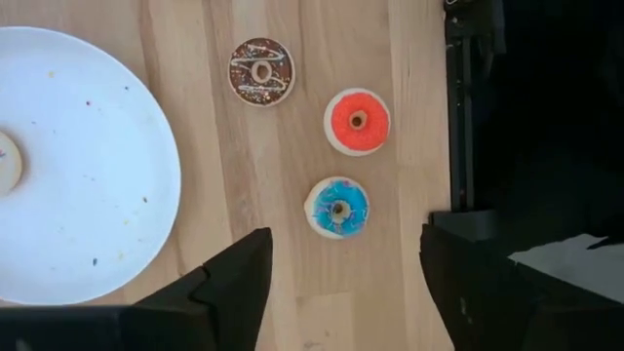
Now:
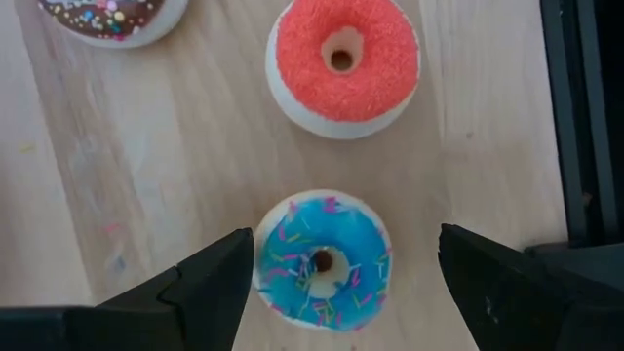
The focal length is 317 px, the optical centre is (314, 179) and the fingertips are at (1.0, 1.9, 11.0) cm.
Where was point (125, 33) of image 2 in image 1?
[267, 103]
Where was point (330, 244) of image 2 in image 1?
[344, 200]
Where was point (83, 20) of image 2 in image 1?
[253, 98]
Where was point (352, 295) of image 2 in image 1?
[350, 222]
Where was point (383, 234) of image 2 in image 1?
[366, 199]
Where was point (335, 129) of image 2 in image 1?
[352, 152]
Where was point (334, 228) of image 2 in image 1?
[346, 194]
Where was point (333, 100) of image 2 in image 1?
[353, 141]
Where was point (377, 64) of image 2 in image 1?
[372, 128]
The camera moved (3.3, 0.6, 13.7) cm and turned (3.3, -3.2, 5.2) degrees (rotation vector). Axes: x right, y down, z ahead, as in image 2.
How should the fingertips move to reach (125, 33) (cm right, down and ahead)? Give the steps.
In image 1: (267, 103)
Lens distortion: small
Without the rotation = (267, 103) rotated by (-3.3, 3.2, -5.2) degrees = (280, 126)
Disparity in x = 280 - 125 = 155 px
Pixels from centre = 280 - 314 = -34 px
Depth = (focal length × move right - pixels from centre × move ahead) / disparity = (317 × 3.3 - (-34) × 13.7) / 155 = (1046.1 - (-465.8)) / 155 = 1511.9 / 155 = 9.8 cm
Right of the camera = (x - centre x) × depth / focal length = (125 - 314) × 9.8 / 317 = -5.8 cm
Down from the camera = (y - centre y) × depth / focal length = (33 - 179) × 9.8 / 317 = -4.5 cm
Offset = (right, down, depth) - fingertips = (-5.8, -4.5, 9.8) - (1.0, 1.9, 11.0) = (-6.8, -6.4, -1.2) cm
Is that point where the fingertips would close? no
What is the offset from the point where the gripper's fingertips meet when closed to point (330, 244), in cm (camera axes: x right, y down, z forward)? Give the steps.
In image 1: (344, 200)
Lens distortion: small
Without the rotation = (344, 200) rotated by (-3.3, 3.2, -5.2) degrees = (365, 215)
Disparity in x = 365 - 330 = 35 px
Pixels from centre = 365 - 314 = 51 px
Depth = (focal length × move right - pixels from centre × move ahead) / disparity = (317 × 3.3 - 51 × 13.7) / 35 = (1046.1 - 698.7) / 35 = 347.4 / 35 = 9.9 cm
Right of the camera = (x - centre x) × depth / focal length = (330 - 314) × 9.9 / 317 = 0.5 cm
Down from the camera = (y - centre y) × depth / focal length = (244 - 179) × 9.9 / 317 = 2.0 cm
Offset = (right, down, depth) - fingertips = (0.5, 2.0, 9.9) - (1.0, 1.9, 11.0) = (-0.5, 0.1, -1.1) cm
Is that point where the fingertips would close? yes
